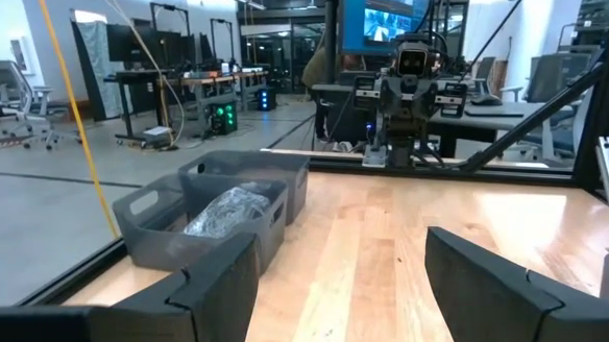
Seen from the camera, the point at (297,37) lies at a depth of five hundred twenty-five centimetres.
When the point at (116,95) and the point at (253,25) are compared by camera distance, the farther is the point at (253,25).
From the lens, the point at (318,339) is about thirty-one centimetres away.
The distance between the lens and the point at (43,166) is three hundred thirty-nine centimetres.
